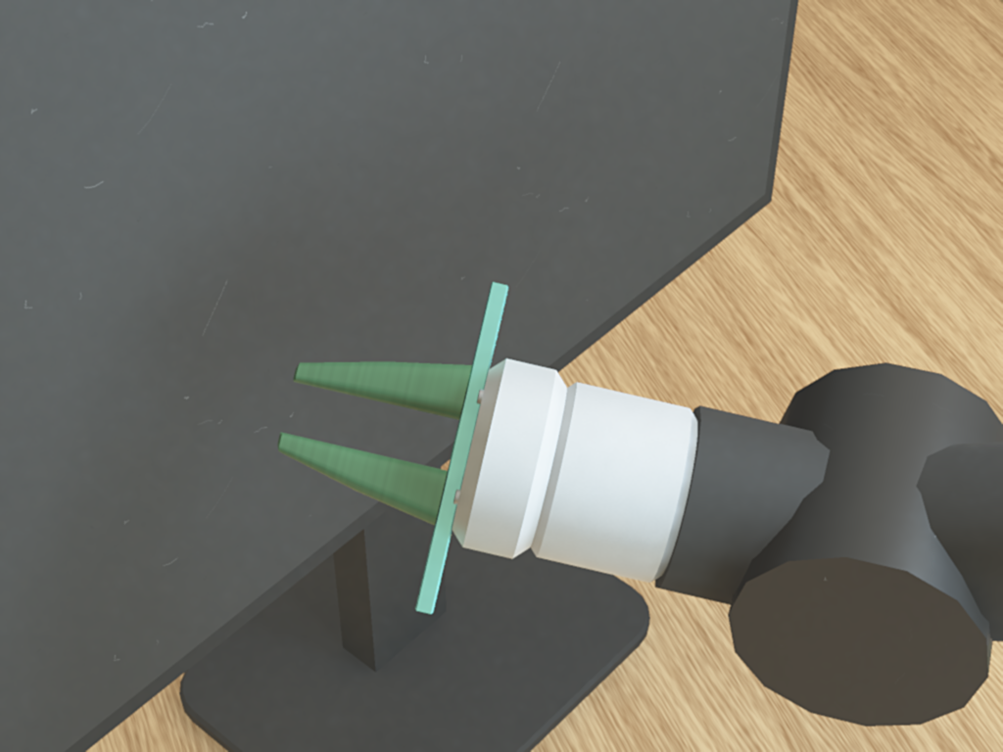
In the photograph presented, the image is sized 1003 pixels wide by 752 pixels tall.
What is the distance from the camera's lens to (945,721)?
36.24 inches

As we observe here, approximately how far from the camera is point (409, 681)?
926 mm

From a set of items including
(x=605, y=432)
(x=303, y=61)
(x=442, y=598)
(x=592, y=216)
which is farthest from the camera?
(x=442, y=598)

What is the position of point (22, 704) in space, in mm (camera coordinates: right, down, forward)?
(-189, 130, 691)

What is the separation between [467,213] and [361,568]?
0.20 m

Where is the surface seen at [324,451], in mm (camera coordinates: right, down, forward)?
(-60, 26, 594)

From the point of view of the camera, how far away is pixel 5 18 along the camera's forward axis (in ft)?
1.72

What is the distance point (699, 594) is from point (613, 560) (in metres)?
0.03

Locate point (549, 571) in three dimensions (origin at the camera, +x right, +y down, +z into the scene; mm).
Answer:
(27, 109, 981)

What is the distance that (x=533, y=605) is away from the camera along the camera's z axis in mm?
963

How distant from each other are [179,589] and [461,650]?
24.1cm

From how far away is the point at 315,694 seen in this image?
920 millimetres

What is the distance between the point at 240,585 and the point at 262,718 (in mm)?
163

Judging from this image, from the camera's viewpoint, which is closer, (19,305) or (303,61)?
(19,305)

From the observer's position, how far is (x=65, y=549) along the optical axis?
2.185ft

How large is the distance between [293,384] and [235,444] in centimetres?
3.5

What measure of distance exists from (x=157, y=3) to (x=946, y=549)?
308 mm

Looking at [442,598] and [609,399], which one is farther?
[442,598]

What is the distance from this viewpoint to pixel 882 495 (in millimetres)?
561

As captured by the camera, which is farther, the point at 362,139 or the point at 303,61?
the point at 362,139

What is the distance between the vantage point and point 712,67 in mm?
879

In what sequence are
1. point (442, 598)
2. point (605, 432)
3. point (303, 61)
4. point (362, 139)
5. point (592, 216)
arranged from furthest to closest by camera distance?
point (442, 598)
point (592, 216)
point (362, 139)
point (303, 61)
point (605, 432)

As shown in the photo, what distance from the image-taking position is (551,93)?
0.78 meters
